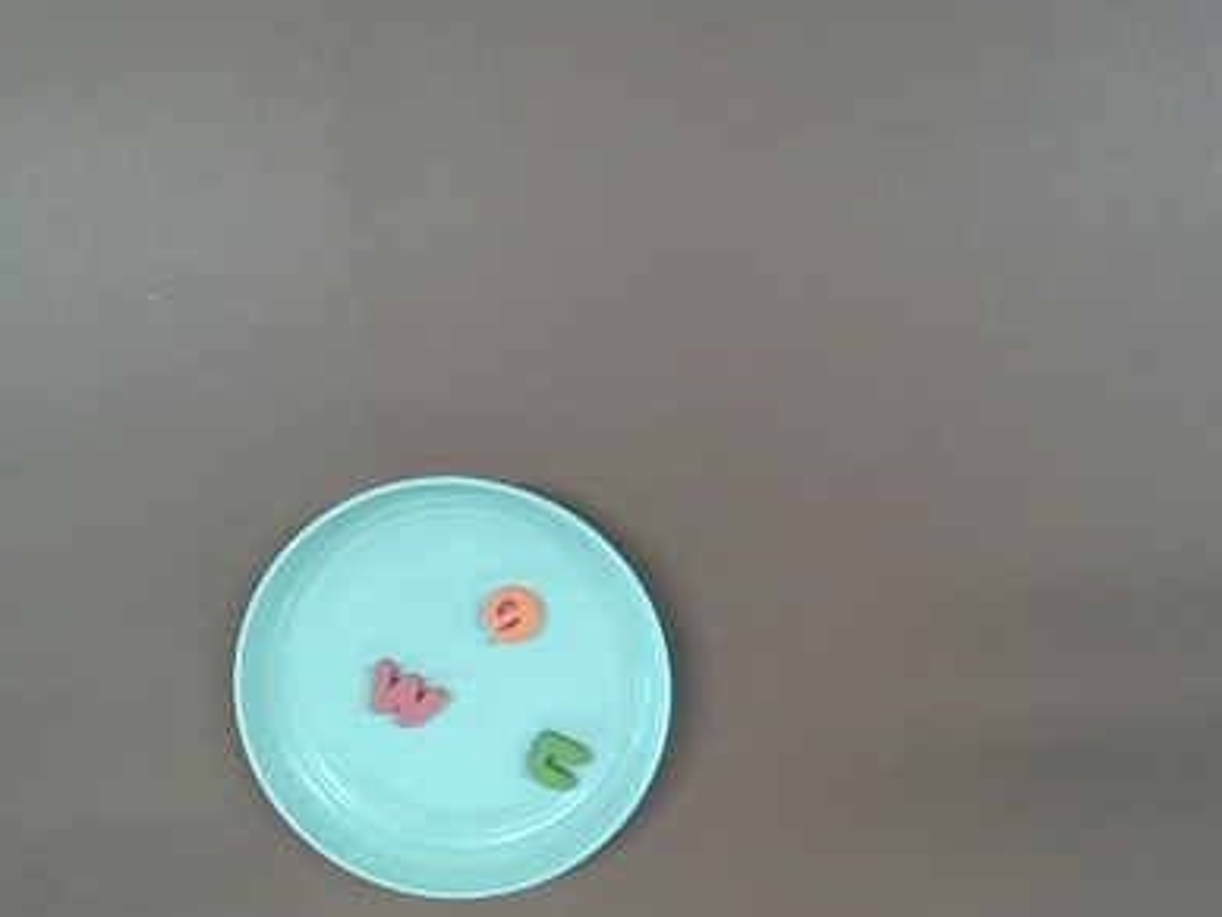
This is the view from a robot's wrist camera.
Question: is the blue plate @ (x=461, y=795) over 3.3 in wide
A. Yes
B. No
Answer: A. Yes

